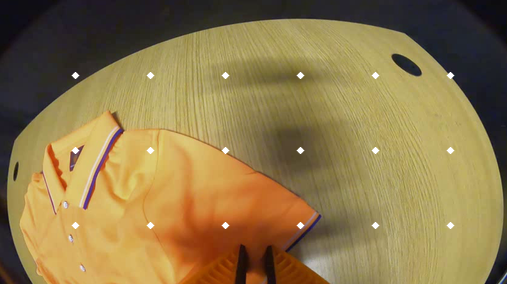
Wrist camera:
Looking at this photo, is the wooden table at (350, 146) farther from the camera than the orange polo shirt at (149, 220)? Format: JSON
{"answer": true}

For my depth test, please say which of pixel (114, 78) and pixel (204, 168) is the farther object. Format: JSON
{"answer": "pixel (114, 78)"}

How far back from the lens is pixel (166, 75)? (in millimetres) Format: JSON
{"answer_mm": 203}

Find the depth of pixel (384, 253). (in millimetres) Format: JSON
{"answer_mm": 111}

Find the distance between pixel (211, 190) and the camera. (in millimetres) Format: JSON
{"answer_mm": 143}

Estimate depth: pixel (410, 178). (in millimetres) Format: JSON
{"answer_mm": 139}

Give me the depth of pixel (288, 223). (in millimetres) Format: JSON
{"answer_mm": 126}

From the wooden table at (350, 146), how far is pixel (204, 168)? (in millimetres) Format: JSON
{"answer_mm": 124}

